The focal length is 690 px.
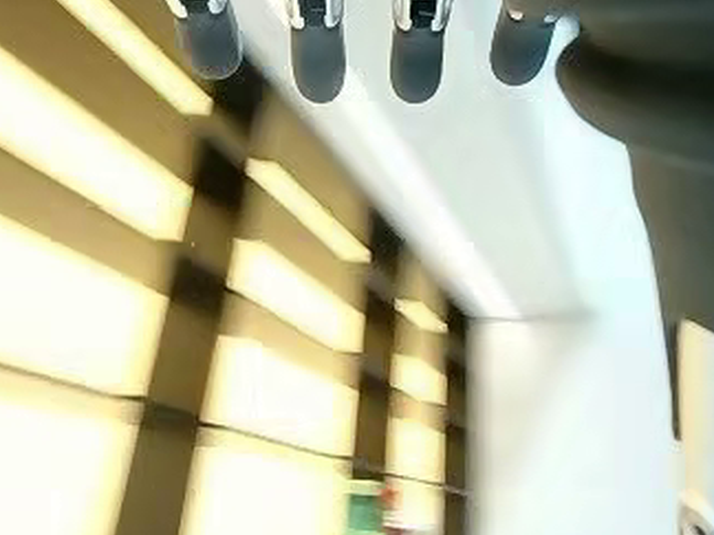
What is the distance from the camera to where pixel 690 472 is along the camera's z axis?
82 millimetres

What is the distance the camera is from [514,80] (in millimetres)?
162

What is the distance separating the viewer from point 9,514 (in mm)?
502

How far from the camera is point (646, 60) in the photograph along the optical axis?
0.059 metres

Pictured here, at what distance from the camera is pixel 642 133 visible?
61 mm

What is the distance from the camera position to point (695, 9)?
0.051m
